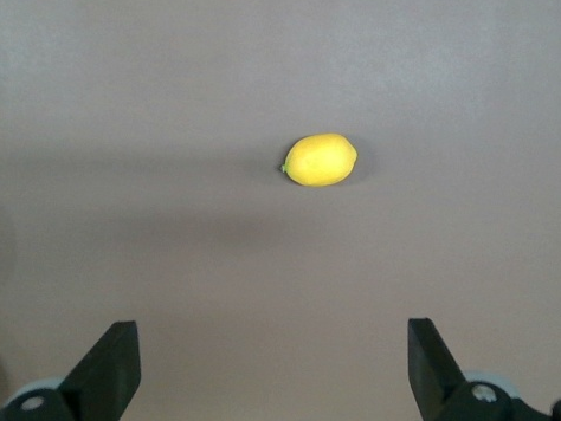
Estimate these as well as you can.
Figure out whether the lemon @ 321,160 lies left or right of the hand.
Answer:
right
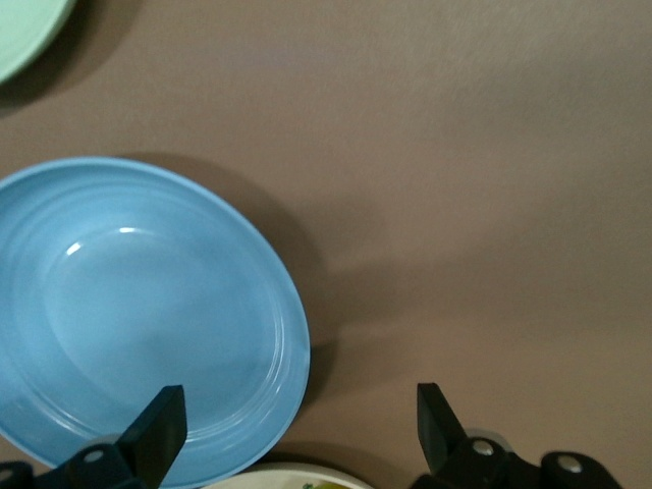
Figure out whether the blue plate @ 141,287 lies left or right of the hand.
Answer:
left
